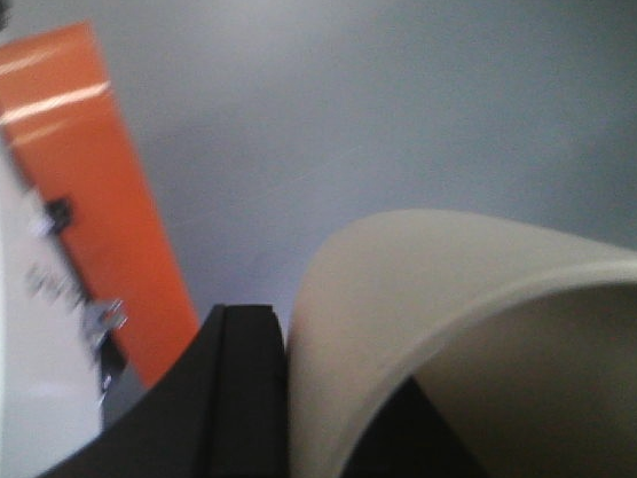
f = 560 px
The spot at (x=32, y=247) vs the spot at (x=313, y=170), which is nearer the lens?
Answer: Of the spot at (x=313, y=170) and the spot at (x=32, y=247), the one nearer the lens is the spot at (x=32, y=247).
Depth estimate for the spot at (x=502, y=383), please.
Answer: In this image, the depth of the spot at (x=502, y=383) is roughly 139 mm.
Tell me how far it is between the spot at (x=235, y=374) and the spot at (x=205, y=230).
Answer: The estimated distance from the spot at (x=205, y=230) to the spot at (x=235, y=374) is 1018 mm.
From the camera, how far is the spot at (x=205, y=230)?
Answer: From where the picture was taken, the spot at (x=205, y=230) is about 1093 mm away.
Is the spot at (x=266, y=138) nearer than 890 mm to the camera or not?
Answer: no
